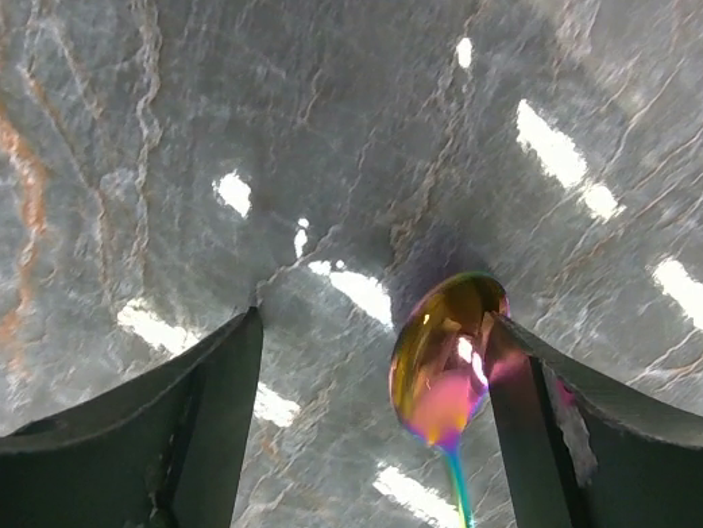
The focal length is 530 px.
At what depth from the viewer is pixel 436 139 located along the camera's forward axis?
0.127m

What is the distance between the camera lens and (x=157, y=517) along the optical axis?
8.2cm

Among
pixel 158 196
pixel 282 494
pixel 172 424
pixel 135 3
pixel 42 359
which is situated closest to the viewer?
pixel 172 424

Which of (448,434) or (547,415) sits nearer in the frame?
(547,415)

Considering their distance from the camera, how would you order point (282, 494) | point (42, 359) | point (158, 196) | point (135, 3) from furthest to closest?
point (282, 494), point (42, 359), point (158, 196), point (135, 3)

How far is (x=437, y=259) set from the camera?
0.143 m

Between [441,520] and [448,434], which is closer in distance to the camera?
[448,434]

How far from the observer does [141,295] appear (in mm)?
154

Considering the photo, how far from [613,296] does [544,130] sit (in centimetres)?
5.4

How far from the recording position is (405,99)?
0.123 metres

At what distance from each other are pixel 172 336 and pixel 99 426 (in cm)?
8.5

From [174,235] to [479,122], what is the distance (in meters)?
0.085

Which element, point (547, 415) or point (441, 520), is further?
point (441, 520)

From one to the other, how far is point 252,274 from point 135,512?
8.0 centimetres

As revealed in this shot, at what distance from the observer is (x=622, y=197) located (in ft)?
0.429

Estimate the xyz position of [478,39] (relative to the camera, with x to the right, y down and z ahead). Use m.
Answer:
(0.028, -0.050, 0.115)

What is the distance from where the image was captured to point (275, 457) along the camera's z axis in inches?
7.27

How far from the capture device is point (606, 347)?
15.4 centimetres

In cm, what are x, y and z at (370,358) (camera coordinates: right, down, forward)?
(0.6, 2.9, 16.1)

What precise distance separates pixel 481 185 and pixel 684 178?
0.051 m

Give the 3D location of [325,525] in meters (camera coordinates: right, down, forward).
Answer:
(-0.010, 0.100, 0.203)

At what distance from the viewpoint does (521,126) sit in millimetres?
124

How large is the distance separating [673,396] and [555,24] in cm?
12.1
